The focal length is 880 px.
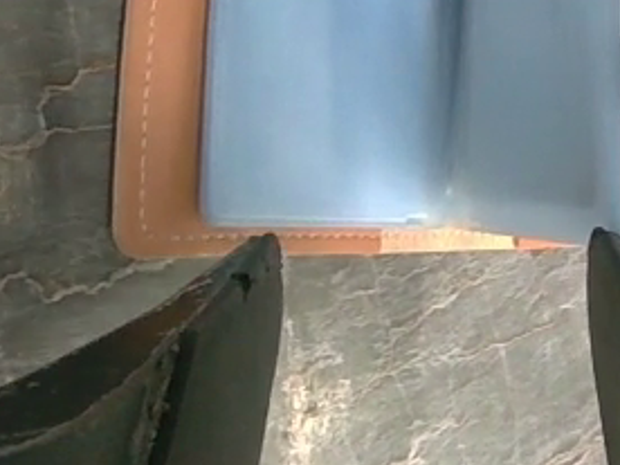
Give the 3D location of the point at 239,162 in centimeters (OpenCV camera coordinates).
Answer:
(-1.2, -1.3, 16.0)

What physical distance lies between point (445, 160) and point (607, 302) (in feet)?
0.214

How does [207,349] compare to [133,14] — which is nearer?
[207,349]

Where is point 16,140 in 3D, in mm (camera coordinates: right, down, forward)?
(-46, -15, 147)

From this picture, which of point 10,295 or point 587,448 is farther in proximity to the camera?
point 587,448

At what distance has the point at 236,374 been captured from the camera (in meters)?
0.121

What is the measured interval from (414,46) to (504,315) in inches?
3.01

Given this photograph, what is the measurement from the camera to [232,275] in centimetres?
12.9

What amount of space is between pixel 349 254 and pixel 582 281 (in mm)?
84

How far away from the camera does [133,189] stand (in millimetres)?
155

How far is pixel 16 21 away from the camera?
14.5cm

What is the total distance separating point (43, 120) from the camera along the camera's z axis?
14.9 centimetres

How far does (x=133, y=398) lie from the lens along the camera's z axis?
8.7 centimetres

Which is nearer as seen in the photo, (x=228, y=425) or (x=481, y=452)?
(x=228, y=425)

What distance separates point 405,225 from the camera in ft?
0.613

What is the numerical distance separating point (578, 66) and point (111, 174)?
0.082 meters

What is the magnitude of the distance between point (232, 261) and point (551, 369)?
127mm

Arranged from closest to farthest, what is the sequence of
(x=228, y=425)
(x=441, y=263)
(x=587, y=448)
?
1. (x=228, y=425)
2. (x=441, y=263)
3. (x=587, y=448)

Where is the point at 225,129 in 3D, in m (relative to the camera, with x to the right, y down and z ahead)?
(-0.015, -0.018, 0.158)

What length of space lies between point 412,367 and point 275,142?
6.8 cm

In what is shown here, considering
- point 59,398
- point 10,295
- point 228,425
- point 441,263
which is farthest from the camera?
point 441,263

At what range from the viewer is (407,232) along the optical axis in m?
0.191

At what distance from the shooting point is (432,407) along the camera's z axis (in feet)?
0.682
